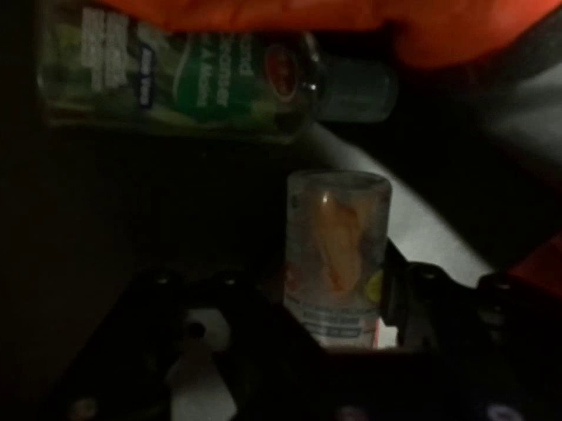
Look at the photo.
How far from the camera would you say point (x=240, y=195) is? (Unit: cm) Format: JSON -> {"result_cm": 16.5}
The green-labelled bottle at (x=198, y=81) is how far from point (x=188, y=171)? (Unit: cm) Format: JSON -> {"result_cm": 4.0}
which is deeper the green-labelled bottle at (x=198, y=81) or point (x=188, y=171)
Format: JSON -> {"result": "point (x=188, y=171)"}
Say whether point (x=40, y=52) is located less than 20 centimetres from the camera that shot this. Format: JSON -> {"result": true}
